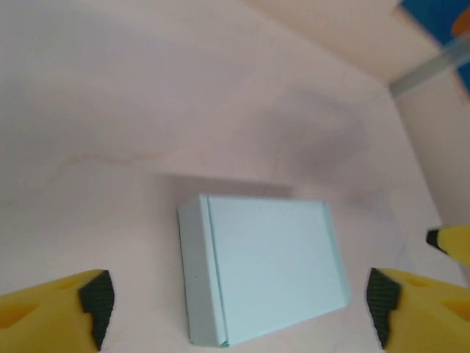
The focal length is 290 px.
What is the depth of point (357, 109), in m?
0.555
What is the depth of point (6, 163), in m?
0.182
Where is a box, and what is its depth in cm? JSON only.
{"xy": [263, 264], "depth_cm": 22.3}
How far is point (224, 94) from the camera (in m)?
0.334
